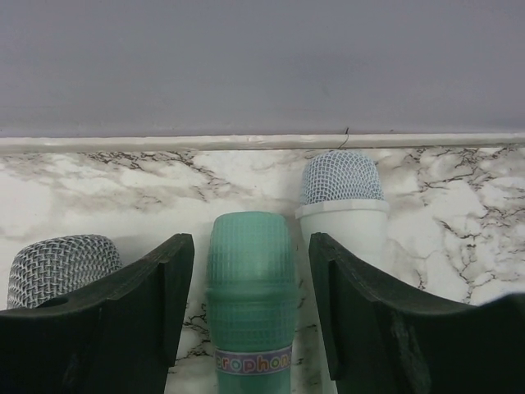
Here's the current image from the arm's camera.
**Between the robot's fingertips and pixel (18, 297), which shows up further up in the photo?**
The robot's fingertips

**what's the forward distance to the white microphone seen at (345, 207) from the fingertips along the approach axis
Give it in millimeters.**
Approximately 15 millimeters

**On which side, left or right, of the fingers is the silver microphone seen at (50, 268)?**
Left

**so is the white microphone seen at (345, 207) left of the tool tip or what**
Nope

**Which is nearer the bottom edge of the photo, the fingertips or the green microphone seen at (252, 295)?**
The green microphone seen at (252, 295)

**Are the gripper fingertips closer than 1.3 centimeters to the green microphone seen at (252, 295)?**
Nope

